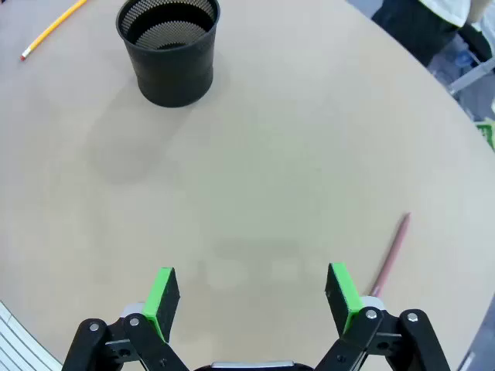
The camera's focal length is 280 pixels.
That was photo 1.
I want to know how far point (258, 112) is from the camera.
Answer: 286 mm.
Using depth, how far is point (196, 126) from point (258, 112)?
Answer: 66 mm.
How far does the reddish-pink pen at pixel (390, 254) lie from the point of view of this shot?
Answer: 285 mm.
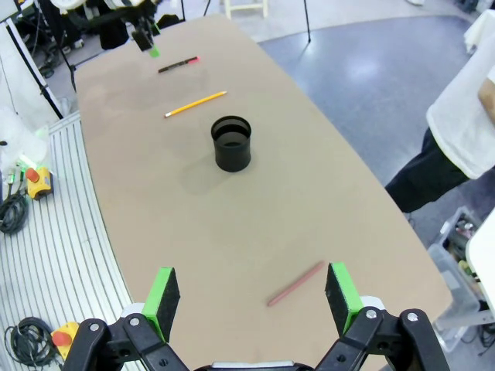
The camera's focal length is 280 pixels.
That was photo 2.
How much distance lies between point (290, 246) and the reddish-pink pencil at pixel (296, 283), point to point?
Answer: 75 mm.
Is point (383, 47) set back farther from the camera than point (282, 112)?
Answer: Yes.
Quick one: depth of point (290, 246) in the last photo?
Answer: 555 mm.
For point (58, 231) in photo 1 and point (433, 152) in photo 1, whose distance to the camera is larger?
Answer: Point (433, 152) in photo 1.
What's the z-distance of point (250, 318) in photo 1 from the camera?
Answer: 256 mm.
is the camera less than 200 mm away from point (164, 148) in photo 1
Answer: No.
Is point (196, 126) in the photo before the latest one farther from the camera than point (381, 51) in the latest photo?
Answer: No.
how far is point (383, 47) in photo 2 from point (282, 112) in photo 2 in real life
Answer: 2493 mm.
